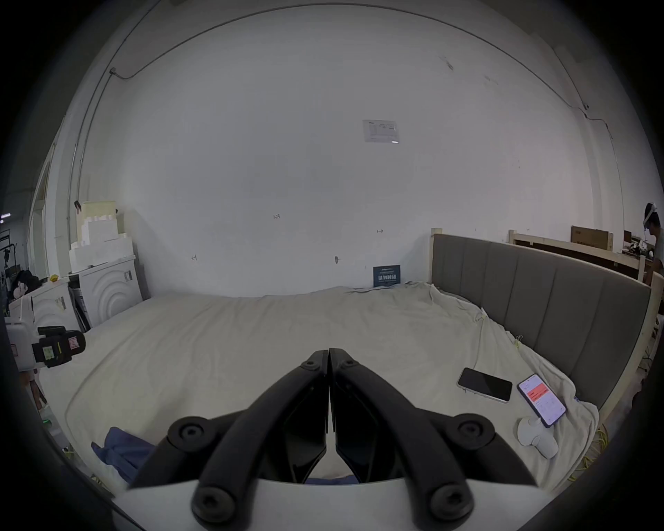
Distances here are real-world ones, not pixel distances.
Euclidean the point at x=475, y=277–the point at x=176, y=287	186.3 cm.
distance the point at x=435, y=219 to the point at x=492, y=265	64.3 cm.
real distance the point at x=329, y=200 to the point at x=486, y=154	127.0 cm.
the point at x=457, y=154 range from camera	103.5 cm.
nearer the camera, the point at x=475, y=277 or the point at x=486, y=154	The point at x=475, y=277.
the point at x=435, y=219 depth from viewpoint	113.5 cm.
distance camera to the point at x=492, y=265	57.1 cm.
